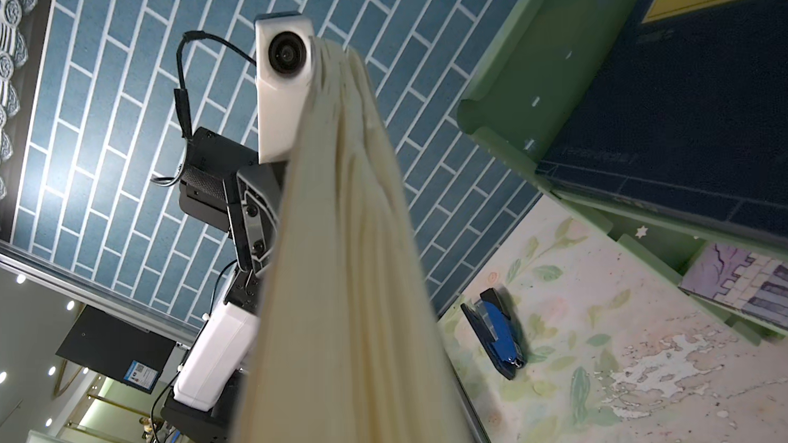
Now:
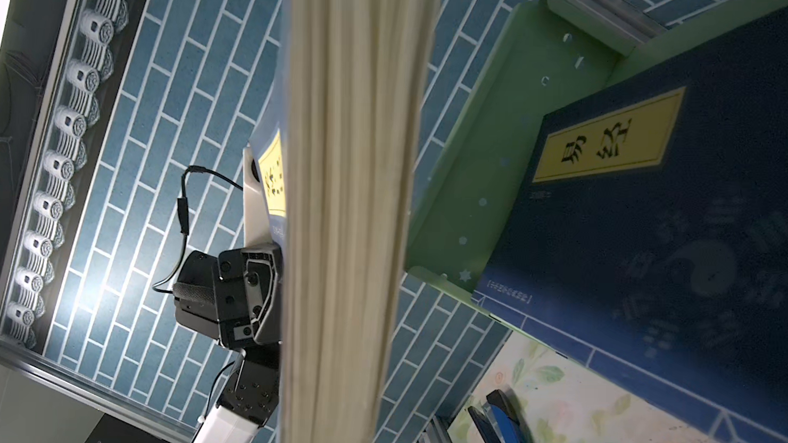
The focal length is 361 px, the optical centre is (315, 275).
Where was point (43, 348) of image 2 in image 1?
[10, 234]
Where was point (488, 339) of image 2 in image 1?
[483, 241]
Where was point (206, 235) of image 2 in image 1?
[194, 111]
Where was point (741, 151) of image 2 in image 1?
out of view
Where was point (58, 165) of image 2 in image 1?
out of view
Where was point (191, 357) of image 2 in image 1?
[178, 249]
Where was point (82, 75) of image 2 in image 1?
out of view
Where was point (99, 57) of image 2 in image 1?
out of view
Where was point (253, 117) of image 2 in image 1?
out of view
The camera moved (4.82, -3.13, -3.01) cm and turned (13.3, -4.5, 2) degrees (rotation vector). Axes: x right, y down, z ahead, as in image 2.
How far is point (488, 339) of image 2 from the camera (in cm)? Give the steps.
In image 1: (483, 241)
Lens distortion: small
Without the rotation = (483, 241) rotated by (-13.3, 4.5, -2) degrees = (520, 319)
Shift in x = 520 - 488 = 32 px
Pixels from centre = 520 - 315 = 205 px
Depth = (focal length * move right - pixels from centre * move ahead) / shift = (361 * 4.82 - 205 * (-3.01)) / 32 = (1740.02 - (-617.05)) / 32 = 2357.07 / 32 = 73.7 cm
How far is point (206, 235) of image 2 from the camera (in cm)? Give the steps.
In image 1: (194, 111)
Lens distortion: small, but non-square pixels can throw off triangulation
Depth by eye ≈ 69.5 cm
